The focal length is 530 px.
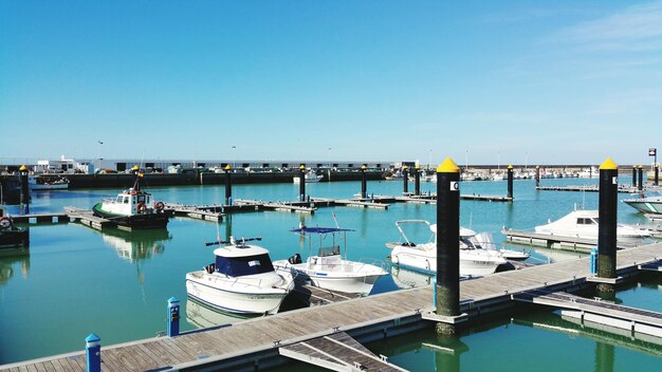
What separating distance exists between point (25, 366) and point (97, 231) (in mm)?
32304

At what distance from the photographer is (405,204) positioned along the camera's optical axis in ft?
213

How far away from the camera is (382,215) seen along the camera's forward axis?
53.2 meters

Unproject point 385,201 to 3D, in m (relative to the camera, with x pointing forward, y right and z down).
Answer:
(67.31, 6.96, 1.96)

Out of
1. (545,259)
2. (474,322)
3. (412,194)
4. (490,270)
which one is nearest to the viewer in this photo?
(474,322)

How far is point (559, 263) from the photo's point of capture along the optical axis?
2389cm

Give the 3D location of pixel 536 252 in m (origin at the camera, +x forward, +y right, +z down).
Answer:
(32.88, 12.84, 4.12)

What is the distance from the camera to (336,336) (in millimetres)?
13797

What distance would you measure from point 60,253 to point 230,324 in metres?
22.6

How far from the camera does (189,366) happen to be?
11805 millimetres

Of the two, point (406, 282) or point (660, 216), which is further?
point (660, 216)

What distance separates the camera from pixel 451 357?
15.2 m

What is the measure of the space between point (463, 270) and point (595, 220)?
15916 mm

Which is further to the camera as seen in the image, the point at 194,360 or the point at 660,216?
the point at 660,216

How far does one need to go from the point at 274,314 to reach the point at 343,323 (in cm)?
305

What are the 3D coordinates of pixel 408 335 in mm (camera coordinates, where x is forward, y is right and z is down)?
(15703, 2317, 4461)

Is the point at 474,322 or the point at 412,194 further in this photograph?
the point at 412,194

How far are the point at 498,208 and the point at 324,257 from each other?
44.0 metres

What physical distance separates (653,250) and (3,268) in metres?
34.0

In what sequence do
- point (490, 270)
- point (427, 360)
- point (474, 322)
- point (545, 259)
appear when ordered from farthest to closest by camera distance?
point (545, 259), point (490, 270), point (474, 322), point (427, 360)

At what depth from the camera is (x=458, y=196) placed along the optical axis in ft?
51.3

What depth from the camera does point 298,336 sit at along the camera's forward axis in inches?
542

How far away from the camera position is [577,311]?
17.6 m
